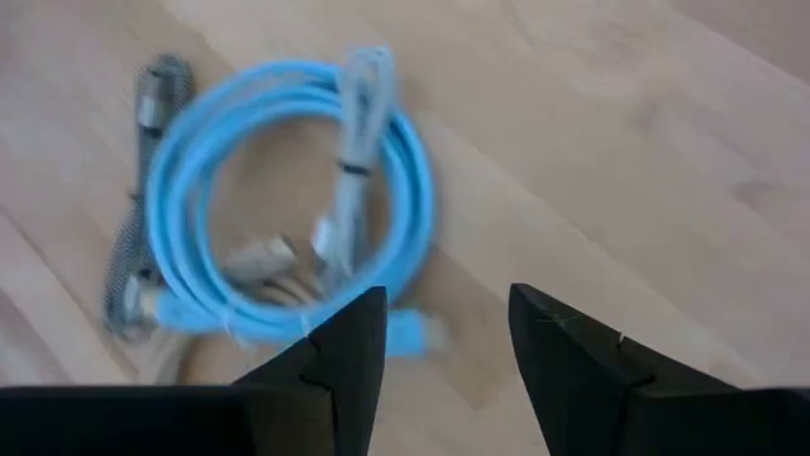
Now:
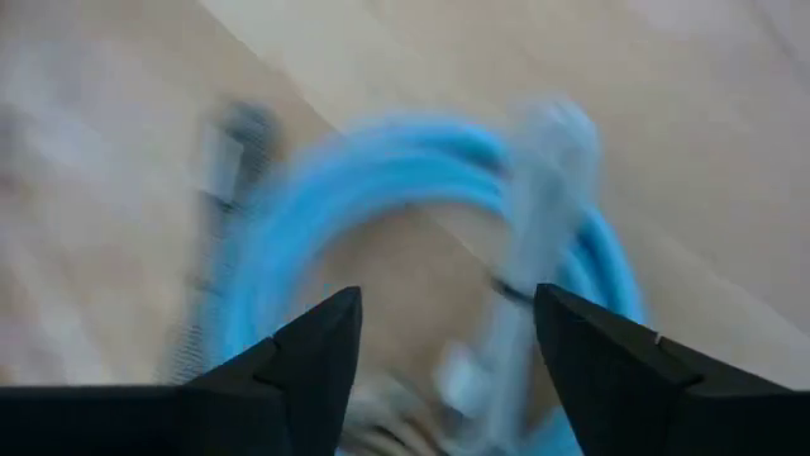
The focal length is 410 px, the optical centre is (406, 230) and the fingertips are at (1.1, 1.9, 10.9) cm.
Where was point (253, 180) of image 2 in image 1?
[176, 113]
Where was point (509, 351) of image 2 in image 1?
[346, 211]
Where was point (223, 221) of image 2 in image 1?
[153, 144]
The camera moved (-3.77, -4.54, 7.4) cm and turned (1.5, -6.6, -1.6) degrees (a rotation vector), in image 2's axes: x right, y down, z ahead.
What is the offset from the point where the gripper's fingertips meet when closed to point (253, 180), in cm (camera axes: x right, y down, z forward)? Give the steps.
Same point in image 1: (176, 113)
Lens distortion: small
Corrected for the turn = (176, 113) rotated by (-1.5, 6.6, 1.6) degrees = (239, 125)
Shift in y = 125 − 180 = -55 px
Pixels from centre = 125 − 230 = -105 px
Depth = (focal length × move down − pixels from centre × move ahead) / shift = (410 × (-4.54) − (-105) × 7.4) / (-55) = (-1861.4 − (-777)) / (-55) = -1084.4 / (-55) = 19.7 cm
Right of the camera = (x − centre x) × depth / focal length = (253 − 406) × 19.7 / 410 = -7.4 cm
Down from the camera = (y − centre y) × depth / focal length = (180 − 230) × 19.7 / 410 = -2.4 cm
From the fingertips = (right, down, depth) − fingertips = (-7.4, -2.4, 19.7) − (1.1, 1.9, 10.9) = (-8.5, -4.3, 8.8) cm
Between the fingers? no
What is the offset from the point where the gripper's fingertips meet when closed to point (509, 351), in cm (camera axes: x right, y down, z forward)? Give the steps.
Same point in image 1: (346, 211)
Lens distortion: small
Corrected for the turn = (346, 211) rotated by (-1.5, 6.6, 1.6) degrees = (394, 221)
Shift in y = 221 − 351 = -130 px
Pixels from centre = 221 − 230 = -9 px
Depth = (focal length × move down − pixels from centre × move ahead) / shift = (410 × (-4.54) − (-9) × 7.4) / (-130) = (-1861.4 − (-66.6)) / (-130) = -1794.8 / (-130) = 13.8 cm
Right of the camera = (x − centre x) × depth / focal length = (509 − 406) × 13.8 / 410 = 3.5 cm
Down from the camera = (y − centre y) × depth / focal length = (351 − 230) × 13.8 / 410 = 4.1 cm
From the fingertips = (right, down, depth) − fingertips = (3.5, 4.1, 13.8) − (1.1, 1.9, 10.9) = (2.4, 2.2, 2.9) cm
Between the fingers? no
